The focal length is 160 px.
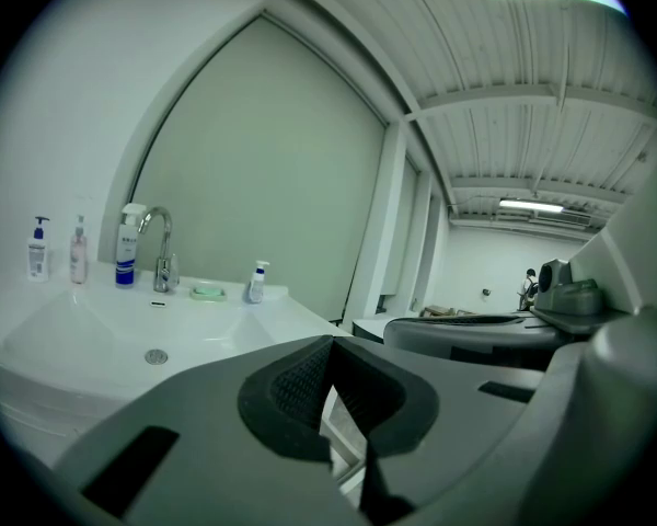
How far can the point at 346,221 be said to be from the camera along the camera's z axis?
127.6 cm

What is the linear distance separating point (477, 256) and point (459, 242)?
561mm

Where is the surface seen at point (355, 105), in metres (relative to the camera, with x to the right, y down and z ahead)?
(0.227, -1.341, 1.066)

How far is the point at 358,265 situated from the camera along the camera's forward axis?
1479 millimetres

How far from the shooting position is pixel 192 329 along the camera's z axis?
0.409 metres

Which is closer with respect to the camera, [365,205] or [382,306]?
[365,205]

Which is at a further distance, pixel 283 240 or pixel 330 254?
pixel 330 254

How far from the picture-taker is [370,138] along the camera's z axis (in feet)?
4.189

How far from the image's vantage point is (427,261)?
266.9 cm

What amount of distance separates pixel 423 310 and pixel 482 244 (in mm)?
2299

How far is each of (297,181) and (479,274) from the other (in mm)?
4298

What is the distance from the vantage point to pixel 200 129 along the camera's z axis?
1.657 ft

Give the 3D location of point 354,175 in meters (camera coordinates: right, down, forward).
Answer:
(0.208, -0.705, 1.229)

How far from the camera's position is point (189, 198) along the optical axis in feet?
1.866

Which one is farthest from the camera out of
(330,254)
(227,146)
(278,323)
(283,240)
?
(330,254)

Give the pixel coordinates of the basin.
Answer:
(141, 328)

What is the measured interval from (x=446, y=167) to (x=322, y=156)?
2364mm

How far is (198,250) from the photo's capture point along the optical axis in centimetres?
64.4
